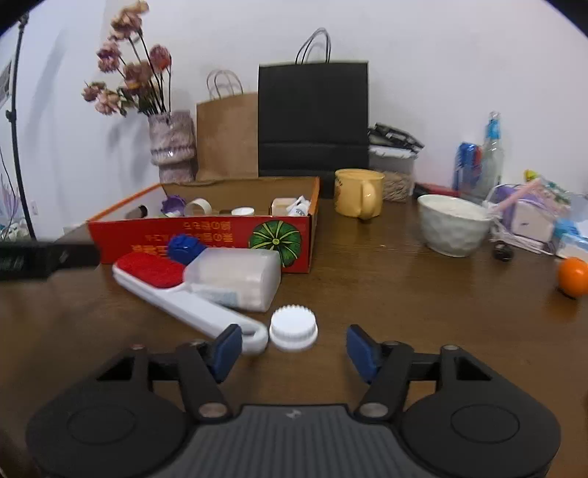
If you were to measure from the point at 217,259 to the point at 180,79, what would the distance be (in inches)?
28.57

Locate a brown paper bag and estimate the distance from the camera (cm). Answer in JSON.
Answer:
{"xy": [228, 136], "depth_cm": 64.0}

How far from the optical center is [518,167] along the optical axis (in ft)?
1.778

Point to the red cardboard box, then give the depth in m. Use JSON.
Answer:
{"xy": [206, 235], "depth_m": 0.305}

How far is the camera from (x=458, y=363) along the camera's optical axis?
7.6 cm

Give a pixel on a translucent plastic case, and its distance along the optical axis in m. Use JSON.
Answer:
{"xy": [234, 278], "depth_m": 0.248}

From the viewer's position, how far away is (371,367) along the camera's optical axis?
92mm

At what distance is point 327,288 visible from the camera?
11.55 inches

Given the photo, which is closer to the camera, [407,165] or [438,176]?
[407,165]

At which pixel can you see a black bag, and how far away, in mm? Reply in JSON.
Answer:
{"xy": [312, 118], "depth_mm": 540}

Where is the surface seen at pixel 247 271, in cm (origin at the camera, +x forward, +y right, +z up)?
(25.2, -4.4, -0.6)

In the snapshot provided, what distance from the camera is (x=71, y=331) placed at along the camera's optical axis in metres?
0.217

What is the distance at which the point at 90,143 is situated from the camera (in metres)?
0.805

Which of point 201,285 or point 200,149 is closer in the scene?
point 201,285

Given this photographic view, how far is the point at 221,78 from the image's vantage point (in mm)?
622

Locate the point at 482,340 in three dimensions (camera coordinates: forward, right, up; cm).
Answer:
(20.6, 17.6, -7.1)

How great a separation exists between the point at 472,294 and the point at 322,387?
215 mm

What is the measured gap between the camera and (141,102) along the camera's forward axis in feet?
1.883

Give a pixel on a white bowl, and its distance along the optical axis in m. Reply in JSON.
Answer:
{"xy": [454, 229], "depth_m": 0.320}

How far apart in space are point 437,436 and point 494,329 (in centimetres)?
24.6

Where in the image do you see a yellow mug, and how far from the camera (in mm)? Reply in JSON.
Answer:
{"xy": [358, 193], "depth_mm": 467}

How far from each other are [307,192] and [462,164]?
41.9 centimetres

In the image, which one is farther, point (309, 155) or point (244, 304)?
point (309, 155)
